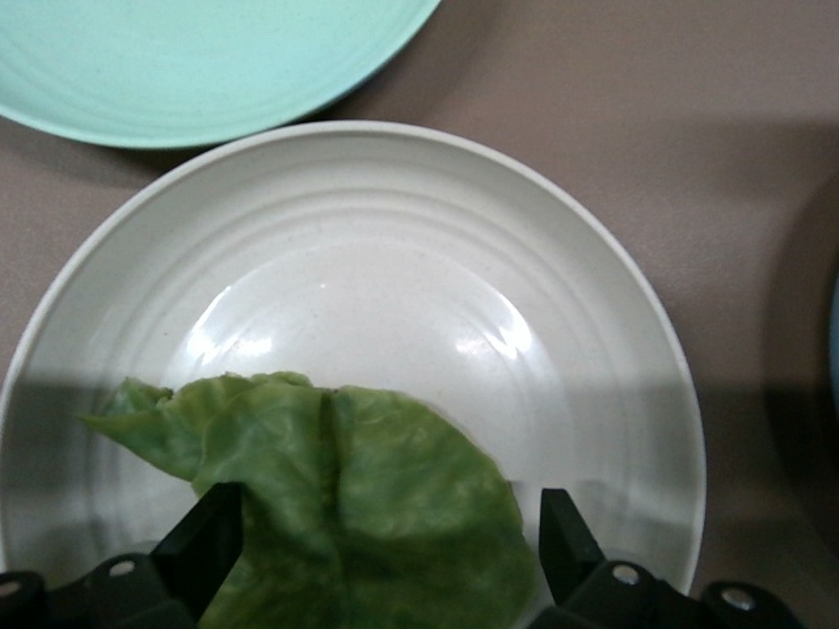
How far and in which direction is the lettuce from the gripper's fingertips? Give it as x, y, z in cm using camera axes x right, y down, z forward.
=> [-0.1, -0.4, -2.0]
